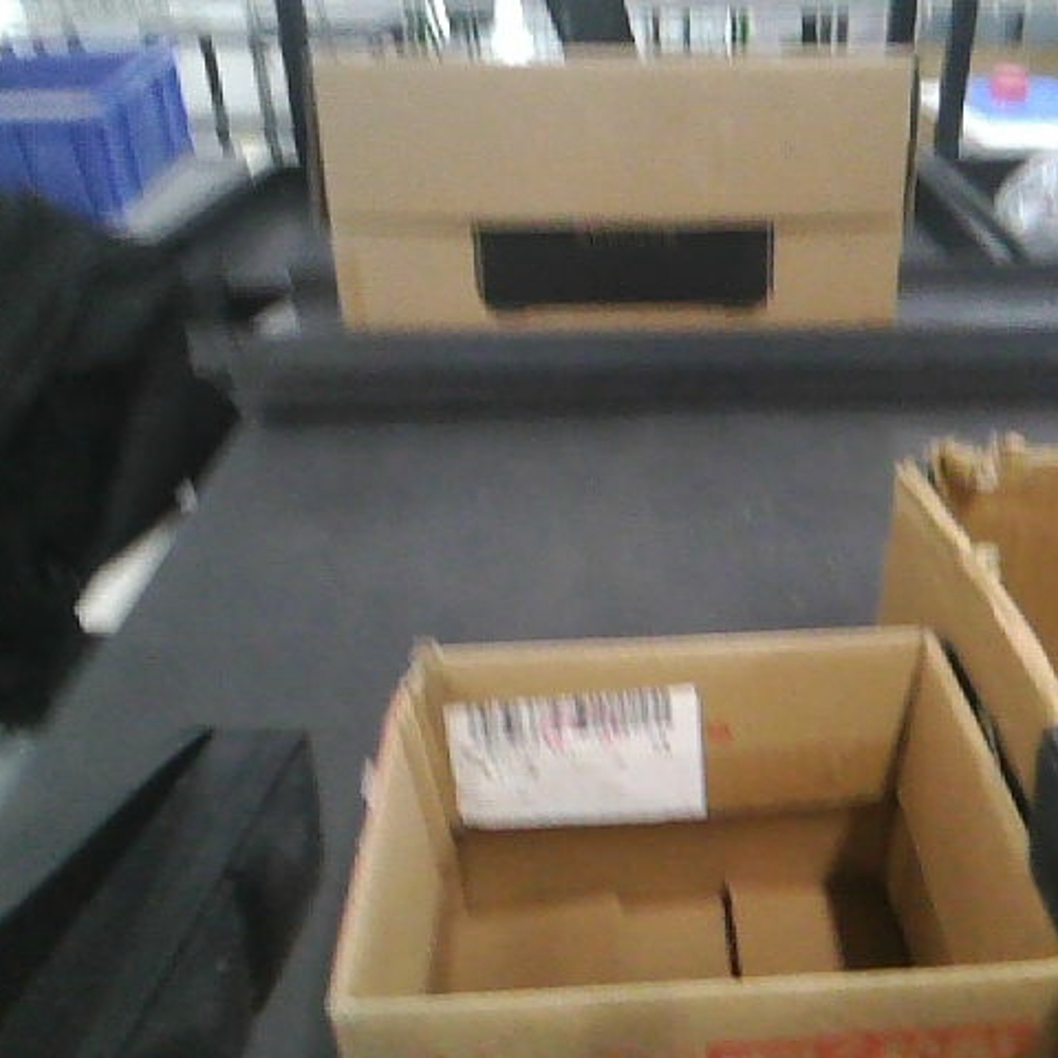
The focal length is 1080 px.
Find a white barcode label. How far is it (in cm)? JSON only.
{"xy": [576, 750], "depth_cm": 42.0}
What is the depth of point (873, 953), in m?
0.454
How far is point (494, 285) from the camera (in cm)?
90.9
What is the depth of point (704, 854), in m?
0.472
